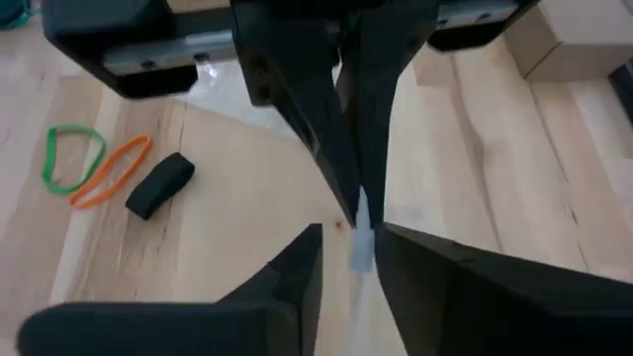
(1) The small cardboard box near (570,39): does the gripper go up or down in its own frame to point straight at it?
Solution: Up.
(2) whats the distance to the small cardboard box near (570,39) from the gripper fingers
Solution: About 34.6 cm.
